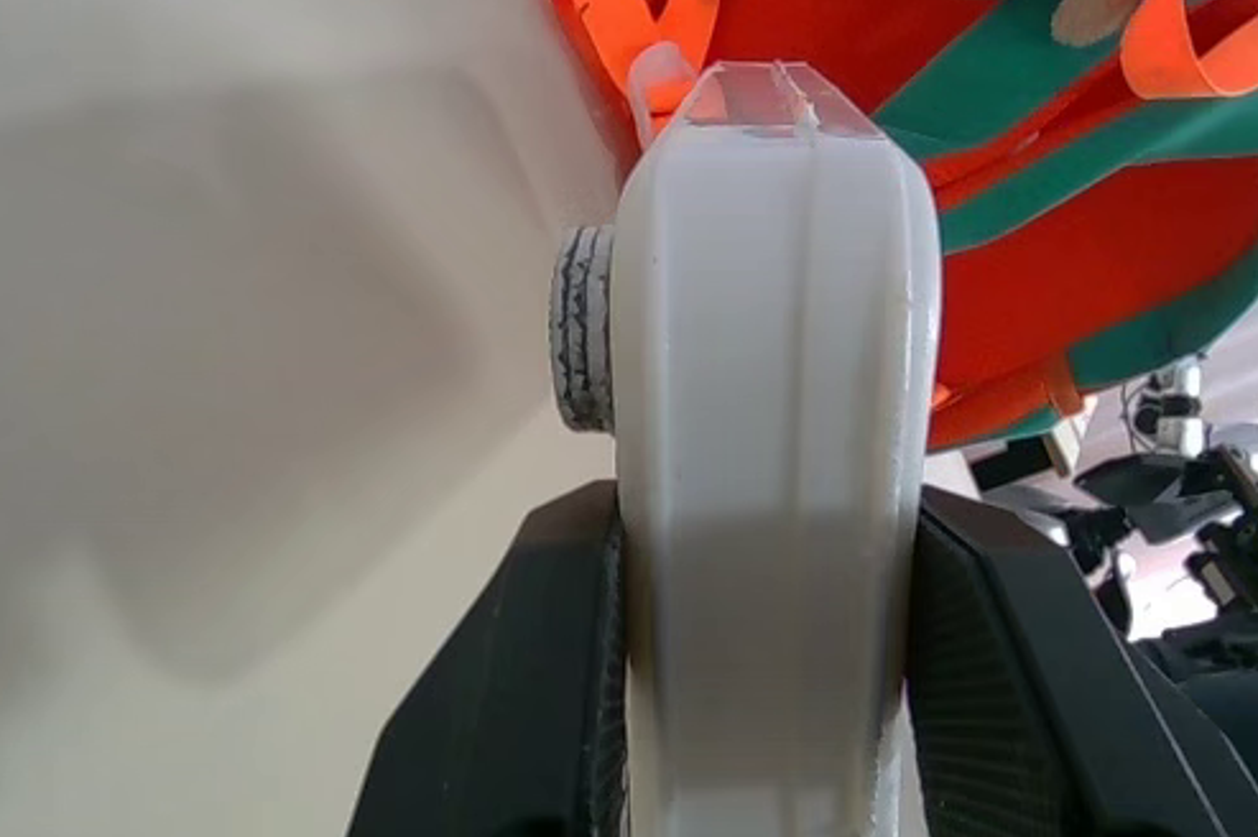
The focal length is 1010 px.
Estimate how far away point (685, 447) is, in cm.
8.3
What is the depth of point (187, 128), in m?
0.173
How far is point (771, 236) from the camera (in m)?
0.081
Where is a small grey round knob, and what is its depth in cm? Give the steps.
Location: (583, 355)
Edge pixels: (580, 228), (583, 430)
Size in the image = √((583 - 580)² + (430 - 228)²) = 202 px
Physical size ≈ 2.1 cm
Depth = focal length · physical size / size in the image = 1010 · 2.1 / 202 = 10.5 cm
